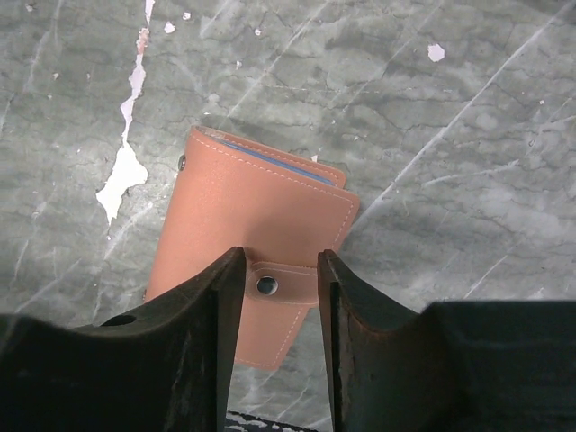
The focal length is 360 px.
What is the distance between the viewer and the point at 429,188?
17.1cm

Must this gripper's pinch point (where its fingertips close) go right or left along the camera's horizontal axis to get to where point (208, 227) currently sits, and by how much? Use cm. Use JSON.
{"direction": "left", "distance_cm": 3.4}

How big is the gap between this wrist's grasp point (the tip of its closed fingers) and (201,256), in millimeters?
40

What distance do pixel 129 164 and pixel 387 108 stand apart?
0.393 feet

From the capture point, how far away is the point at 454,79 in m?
0.154

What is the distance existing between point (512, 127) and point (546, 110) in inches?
0.64

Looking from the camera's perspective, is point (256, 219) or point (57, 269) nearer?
point (256, 219)

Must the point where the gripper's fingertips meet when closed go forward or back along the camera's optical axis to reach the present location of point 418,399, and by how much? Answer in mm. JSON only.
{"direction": "back", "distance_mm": 105}

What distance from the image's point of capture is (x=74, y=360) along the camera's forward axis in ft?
0.132

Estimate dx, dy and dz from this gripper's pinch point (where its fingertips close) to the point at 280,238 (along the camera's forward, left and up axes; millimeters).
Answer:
(7, 3, 6)

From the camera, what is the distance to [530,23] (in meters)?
0.147

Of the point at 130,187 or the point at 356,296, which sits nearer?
the point at 356,296

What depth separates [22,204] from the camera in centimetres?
16.6

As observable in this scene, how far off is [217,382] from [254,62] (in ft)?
0.400

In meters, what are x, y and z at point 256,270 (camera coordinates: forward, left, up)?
(0.155, 0.017, -0.025)

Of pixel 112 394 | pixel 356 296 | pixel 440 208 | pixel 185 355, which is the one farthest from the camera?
pixel 440 208

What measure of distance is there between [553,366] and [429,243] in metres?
0.158

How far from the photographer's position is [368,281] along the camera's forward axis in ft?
0.615

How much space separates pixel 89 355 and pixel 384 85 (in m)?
0.148

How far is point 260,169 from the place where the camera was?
146 mm

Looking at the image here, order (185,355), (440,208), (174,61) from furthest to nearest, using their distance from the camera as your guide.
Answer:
(440,208) → (174,61) → (185,355)

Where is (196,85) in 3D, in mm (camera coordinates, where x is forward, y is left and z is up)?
(151, 42, 55)

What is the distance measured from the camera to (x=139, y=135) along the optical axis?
15.7cm

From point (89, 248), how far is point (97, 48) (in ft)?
0.307

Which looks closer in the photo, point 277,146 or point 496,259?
point 277,146

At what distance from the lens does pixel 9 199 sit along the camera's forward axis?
16.5cm

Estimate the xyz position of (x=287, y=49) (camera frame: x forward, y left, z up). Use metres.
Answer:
(0.147, 0.003, 0.069)
